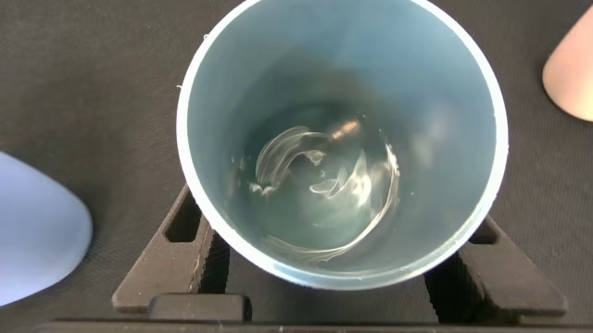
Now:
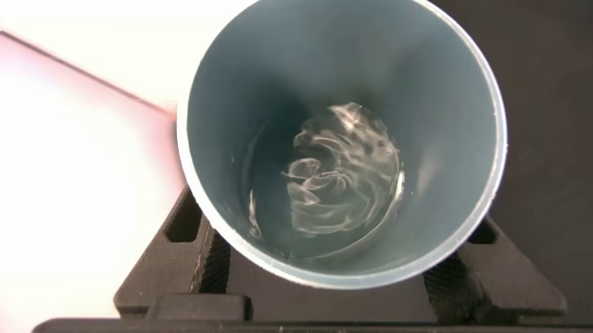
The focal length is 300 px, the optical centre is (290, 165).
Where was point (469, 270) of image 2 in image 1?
on the gripper
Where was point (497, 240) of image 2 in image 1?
on the gripper
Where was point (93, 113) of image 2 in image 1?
out of view
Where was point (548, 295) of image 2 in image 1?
on the gripper
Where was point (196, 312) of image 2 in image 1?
on the gripper
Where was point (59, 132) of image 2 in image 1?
out of view
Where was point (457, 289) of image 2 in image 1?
on the gripper
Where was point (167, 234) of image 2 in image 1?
on the gripper
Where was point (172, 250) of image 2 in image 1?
on the gripper
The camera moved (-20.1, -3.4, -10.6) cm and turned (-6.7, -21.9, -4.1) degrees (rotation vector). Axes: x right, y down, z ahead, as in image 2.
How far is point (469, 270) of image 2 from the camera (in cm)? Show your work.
Same point in image 1: it moves with the camera, so can't triangulate
Depth ≈ 7.4 cm
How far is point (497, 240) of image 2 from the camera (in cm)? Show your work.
Same point in image 1: it moves with the camera, so can't triangulate
Depth ≈ 8.1 cm
